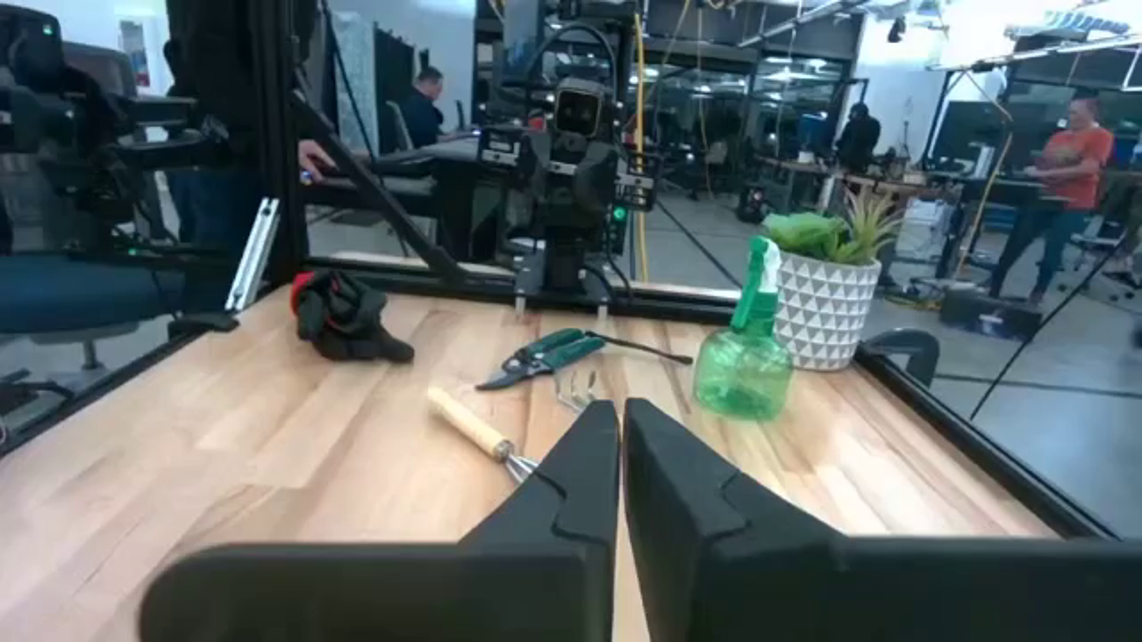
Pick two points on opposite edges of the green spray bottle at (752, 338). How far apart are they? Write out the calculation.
Physical size: about 15.4 cm
Edges: (732, 416), (776, 249)
Apparent size = sqrt((776 - 732)^2 + (416 - 249)^2) = 173 px
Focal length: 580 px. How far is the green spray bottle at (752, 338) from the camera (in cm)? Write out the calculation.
Depth = focal length * physical size / apparent size = 580 * 15.4 / 173 = 51.6 cm
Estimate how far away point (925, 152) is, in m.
4.606
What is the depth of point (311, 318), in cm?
54.7
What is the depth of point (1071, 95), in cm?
427.3
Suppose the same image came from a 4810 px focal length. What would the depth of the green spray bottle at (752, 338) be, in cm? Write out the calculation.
Depth = focal length * physical size / apparent size = 4810 * 15.4 / 173 = 428.2 cm
